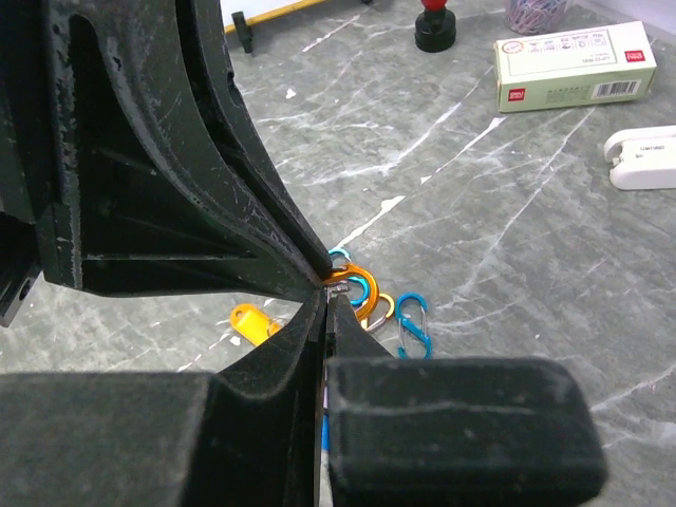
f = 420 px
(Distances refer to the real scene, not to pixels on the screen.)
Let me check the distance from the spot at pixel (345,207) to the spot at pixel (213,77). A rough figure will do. That's roughly 26 centimetres.
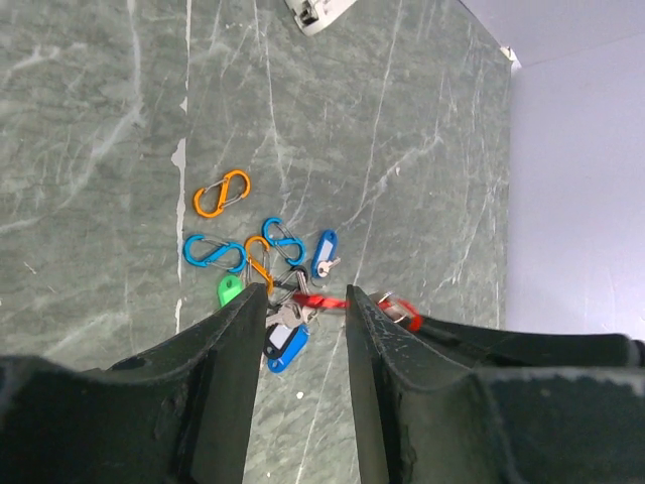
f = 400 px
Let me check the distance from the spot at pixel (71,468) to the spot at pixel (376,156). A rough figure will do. That's roughly 42 centimetres.
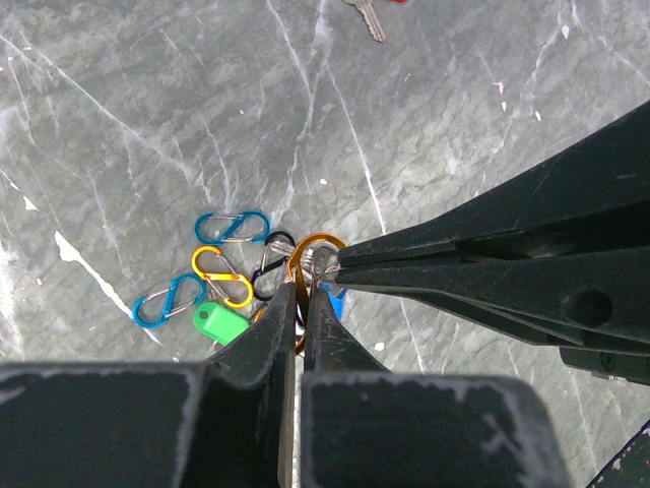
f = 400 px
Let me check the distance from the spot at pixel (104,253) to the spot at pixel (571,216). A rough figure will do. That's roughly 27 centimetres.
